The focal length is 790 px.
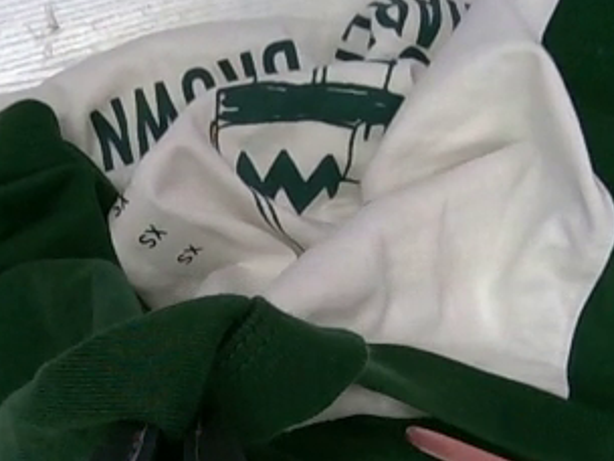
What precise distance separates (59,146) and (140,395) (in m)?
0.19

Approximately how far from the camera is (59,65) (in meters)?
0.34

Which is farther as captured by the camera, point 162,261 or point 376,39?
point 376,39

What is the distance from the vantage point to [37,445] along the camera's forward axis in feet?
0.43

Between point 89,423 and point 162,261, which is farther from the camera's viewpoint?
point 162,261

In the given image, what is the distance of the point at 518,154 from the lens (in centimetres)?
28.0

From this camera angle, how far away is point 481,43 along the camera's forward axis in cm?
29.0

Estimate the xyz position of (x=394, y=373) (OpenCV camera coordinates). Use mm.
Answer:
(28, 47, 261)

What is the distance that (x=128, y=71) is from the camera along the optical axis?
0.32 m

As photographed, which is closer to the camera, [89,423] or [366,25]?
[89,423]

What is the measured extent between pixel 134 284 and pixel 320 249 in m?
0.07

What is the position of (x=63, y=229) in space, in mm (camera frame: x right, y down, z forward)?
(-89, -1, 283)

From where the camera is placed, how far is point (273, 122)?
303mm

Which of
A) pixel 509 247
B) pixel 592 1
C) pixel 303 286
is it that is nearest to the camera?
pixel 303 286

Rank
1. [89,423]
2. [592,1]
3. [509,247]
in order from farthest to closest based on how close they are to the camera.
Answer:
[592,1] → [509,247] → [89,423]

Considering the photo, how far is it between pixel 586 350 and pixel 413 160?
0.09 meters

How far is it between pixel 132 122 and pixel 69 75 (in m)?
0.03

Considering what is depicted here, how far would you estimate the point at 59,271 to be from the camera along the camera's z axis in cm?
27.0

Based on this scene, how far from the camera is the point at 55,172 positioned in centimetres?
28.8

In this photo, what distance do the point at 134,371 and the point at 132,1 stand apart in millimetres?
255

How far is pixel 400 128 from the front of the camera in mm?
291

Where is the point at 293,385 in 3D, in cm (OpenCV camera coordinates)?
(-0.2, 2.8, 14.3)

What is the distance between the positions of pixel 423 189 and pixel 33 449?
179 mm
